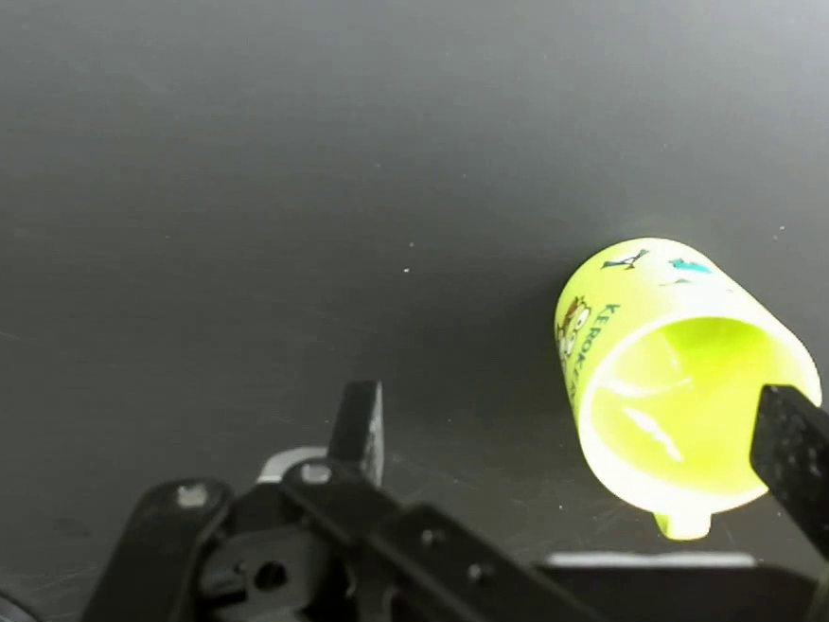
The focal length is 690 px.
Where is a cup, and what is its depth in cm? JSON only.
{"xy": [671, 343], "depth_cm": 32.7}
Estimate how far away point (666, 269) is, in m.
0.282
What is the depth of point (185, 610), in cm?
8.5
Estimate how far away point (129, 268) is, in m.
0.342
